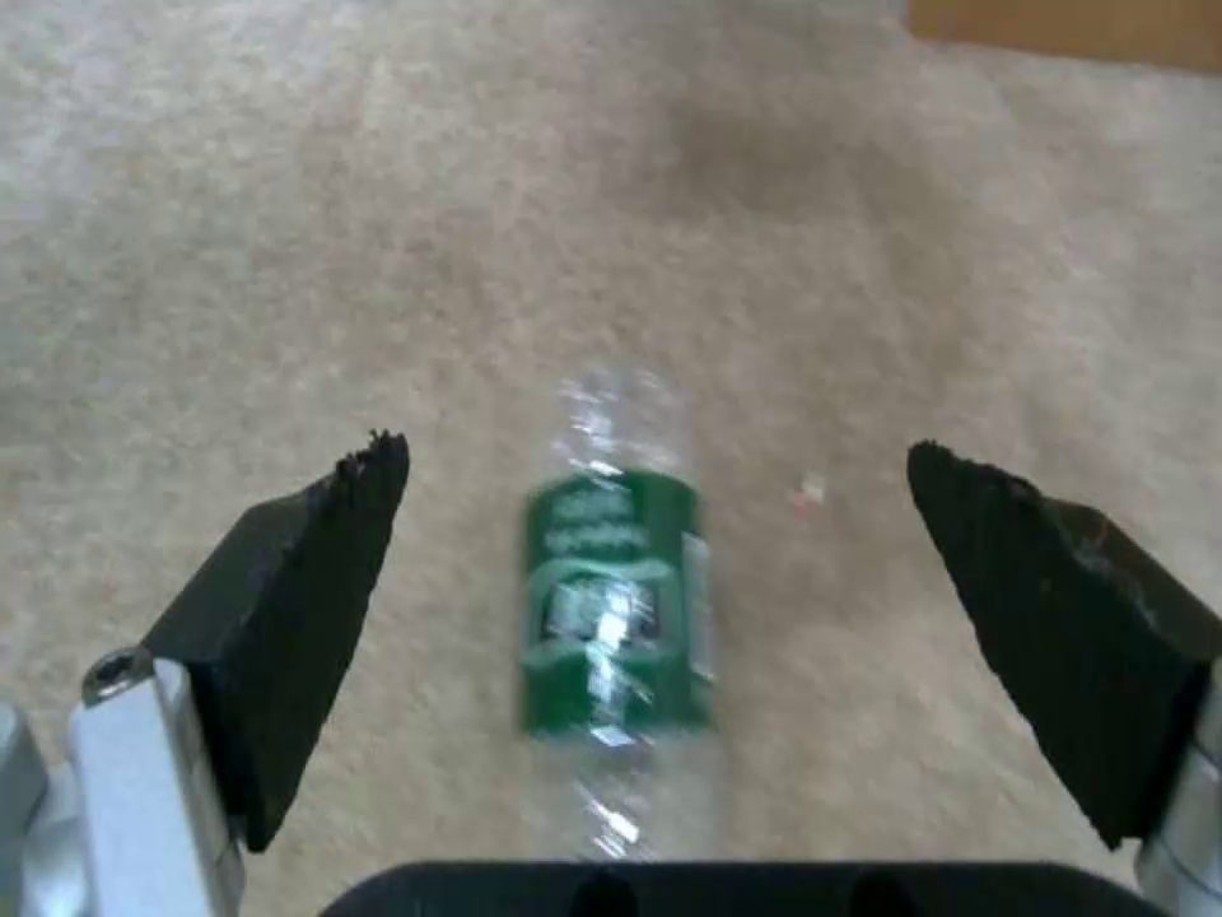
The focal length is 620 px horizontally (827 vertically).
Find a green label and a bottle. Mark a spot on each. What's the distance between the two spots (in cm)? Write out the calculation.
Green label: pixel (618, 558), depth ~ 18.8 cm
Bottle: pixel (618, 647), depth ~ 18.1 cm
Offset in the image plane ~ 1.9 cm
Depth offset = 18.8 - 18.1 = 0.7 cm
Total distance = sqrt(offset in the image plane**2 + depth offset**2) = sqrt(1.9**2 + 0.7**2) = 2.0 cm
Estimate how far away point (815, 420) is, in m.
0.291
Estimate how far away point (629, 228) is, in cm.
31.2
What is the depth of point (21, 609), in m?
0.203
